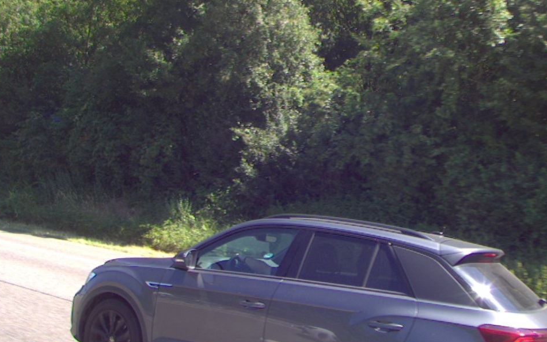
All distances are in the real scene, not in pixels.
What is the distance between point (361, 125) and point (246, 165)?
5.06m

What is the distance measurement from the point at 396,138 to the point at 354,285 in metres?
13.7

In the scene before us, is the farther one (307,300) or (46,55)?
(46,55)

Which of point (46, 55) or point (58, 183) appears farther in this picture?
point (46, 55)

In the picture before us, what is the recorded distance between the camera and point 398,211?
1737 centimetres

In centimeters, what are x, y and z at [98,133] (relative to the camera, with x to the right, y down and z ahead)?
(-744, -149, 2461)

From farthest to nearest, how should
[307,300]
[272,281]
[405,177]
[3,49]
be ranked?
[3,49], [405,177], [272,281], [307,300]

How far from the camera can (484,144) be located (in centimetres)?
1741

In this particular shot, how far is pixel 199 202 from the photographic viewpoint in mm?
21445

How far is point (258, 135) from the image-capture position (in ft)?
71.2

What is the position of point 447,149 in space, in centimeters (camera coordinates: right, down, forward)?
(505, -58, 1642)

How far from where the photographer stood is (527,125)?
1569cm

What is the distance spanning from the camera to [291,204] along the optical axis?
1853cm

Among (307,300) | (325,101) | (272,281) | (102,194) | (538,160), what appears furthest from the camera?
(102,194)

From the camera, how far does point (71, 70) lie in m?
27.2

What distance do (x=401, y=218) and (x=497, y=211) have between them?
2877 mm

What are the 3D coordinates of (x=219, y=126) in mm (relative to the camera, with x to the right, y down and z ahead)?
(-1988, -1540, 21429)

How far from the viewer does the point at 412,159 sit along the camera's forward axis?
17.1m

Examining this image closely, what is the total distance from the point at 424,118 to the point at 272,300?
1439cm

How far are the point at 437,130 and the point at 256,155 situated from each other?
21.0ft

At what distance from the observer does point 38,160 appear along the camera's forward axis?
26.0 metres

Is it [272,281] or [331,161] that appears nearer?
[272,281]

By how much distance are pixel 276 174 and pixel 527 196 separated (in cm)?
831
